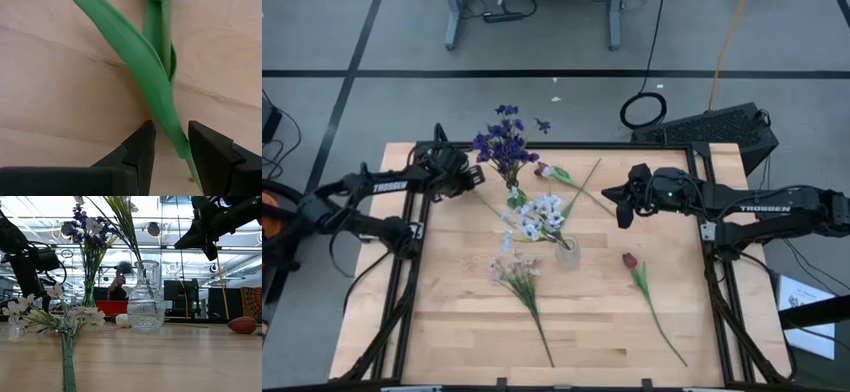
To grasp the green leaf at (140, 60), the jaws have to slide left.
From the hand camera's perspective, the green leaf at (140, 60) is offset from the gripper centerline by 4.3 cm up.
